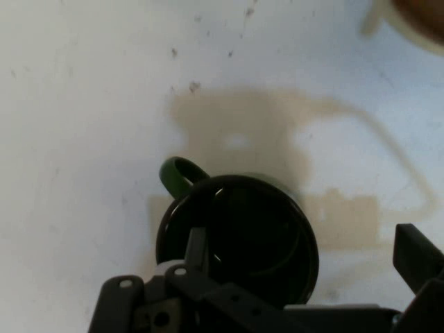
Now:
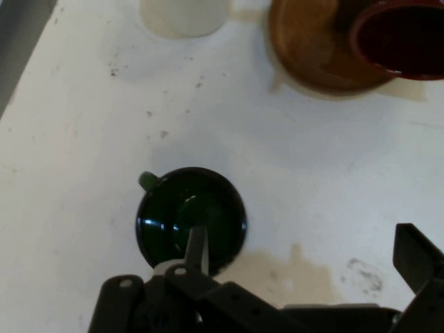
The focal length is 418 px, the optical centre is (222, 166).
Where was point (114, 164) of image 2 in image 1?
[125, 123]
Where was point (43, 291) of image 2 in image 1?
[39, 273]
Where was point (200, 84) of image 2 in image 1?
[251, 11]
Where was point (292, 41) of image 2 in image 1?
out of view
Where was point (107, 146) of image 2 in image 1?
[114, 96]
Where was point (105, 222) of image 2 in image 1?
[113, 199]
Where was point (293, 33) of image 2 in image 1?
out of view
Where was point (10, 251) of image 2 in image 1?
out of view
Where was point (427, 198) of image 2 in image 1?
out of view
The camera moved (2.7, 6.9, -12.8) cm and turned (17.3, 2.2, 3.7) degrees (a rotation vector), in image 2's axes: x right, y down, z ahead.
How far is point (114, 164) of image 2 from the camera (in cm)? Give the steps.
Match in image 1: (125, 123)
Lens distortion: small
Corrected for the turn = (125, 123) rotated by (-17.3, -2.2, -3.7) degrees = (108, 258)
Parallax in y = 258 - 164 = 94 px
Pixels from centre = 258 - 166 = 92 px
Depth = (focal length * move down - pixels from centre * move ahead) / parallax = (418 * 6.9 - 92 * (-12.8)) / 94 = (2884.2 - (-1177.6)) / 94 = 4061.8 / 94 = 43.2 cm
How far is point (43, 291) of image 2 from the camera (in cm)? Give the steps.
Match in image 1: (39, 273)
Lens distortion: small
Corrected for the turn = (39, 273) rotated by (-17.3, -2.2, -3.7) degrees = (4, 443)
Parallax in y = 443 - 291 = 152 px
Pixels from centre = 443 - 166 = 277 px
Depth = (focal length * move down - pixels from centre * move ahead) / parallax = (418 * 6.9 - 277 * (-12.8)) / 152 = (2884.2 - (-3545.6)) / 152 = 6429.8 / 152 = 42.3 cm
